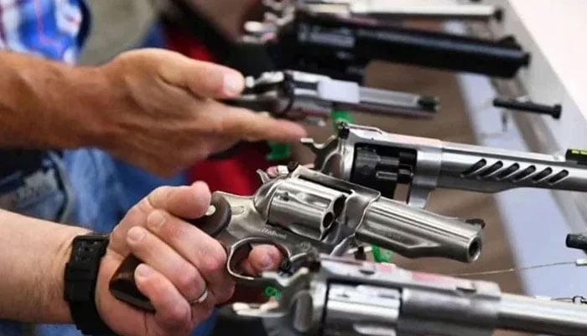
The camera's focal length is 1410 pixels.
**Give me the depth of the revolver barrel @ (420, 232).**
835 mm

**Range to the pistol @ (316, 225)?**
860 mm

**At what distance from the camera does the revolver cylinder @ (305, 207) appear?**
863 mm

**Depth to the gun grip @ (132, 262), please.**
903 mm

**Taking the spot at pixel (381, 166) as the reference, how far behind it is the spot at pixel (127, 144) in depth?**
362 mm

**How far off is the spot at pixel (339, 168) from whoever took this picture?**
911 mm

